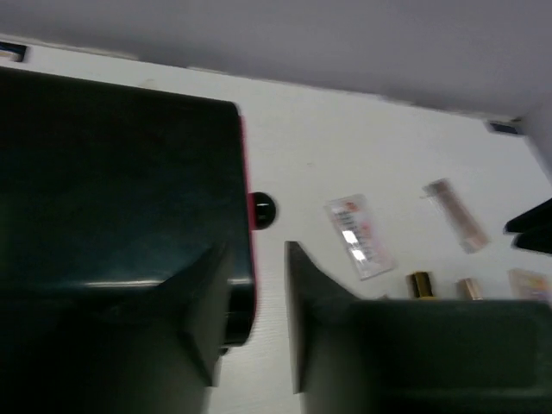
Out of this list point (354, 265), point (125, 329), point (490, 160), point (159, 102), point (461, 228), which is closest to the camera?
point (125, 329)

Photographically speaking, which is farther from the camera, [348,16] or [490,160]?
[490,160]

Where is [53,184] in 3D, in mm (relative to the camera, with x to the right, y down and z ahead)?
(-125, -15, 194)

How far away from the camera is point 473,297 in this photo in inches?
18.87

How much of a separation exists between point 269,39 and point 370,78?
0.731 feet

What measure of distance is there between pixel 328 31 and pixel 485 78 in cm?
38.4

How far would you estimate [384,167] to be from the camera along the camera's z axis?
568 millimetres

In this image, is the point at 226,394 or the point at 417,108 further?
the point at 417,108

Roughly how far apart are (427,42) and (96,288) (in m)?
0.648

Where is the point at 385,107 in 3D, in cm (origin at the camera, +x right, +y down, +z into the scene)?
(22.6, -20.0, 65.5)

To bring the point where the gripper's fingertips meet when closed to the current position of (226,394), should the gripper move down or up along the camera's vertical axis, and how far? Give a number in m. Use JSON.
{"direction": "down", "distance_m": 0.167}

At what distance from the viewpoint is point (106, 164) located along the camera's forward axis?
0.210 m

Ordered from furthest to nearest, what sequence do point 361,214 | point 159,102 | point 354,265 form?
point 361,214 > point 354,265 > point 159,102

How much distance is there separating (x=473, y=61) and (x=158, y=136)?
66.9 cm

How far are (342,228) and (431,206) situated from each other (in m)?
0.188

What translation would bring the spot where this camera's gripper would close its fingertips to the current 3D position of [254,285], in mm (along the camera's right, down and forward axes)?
(-4, 29, 56)

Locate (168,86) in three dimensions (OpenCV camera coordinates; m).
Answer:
(-0.151, -0.185, 0.505)

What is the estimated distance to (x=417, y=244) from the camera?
20.10 inches

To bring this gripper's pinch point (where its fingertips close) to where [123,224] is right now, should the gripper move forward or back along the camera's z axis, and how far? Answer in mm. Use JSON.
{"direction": "forward", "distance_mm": 46}

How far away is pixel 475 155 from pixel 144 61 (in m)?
0.644

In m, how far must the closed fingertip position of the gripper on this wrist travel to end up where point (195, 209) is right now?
0.080

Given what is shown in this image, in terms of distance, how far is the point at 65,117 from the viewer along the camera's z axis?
0.713 ft

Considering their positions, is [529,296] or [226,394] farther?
[529,296]

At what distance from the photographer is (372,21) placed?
53.6cm

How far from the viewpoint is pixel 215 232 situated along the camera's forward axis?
0.212 m

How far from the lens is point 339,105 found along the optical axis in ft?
2.004

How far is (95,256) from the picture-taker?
7.19 inches
